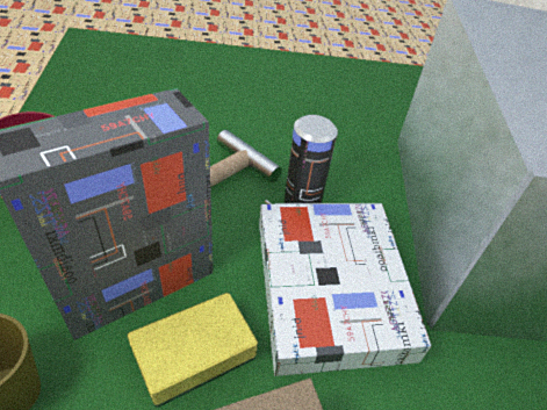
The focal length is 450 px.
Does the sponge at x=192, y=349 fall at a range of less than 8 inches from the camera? no
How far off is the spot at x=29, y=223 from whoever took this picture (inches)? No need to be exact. 14 inches
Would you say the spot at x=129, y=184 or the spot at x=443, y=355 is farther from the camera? the spot at x=443, y=355
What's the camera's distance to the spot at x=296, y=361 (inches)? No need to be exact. 17 inches
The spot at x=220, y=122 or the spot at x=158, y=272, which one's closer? the spot at x=158, y=272
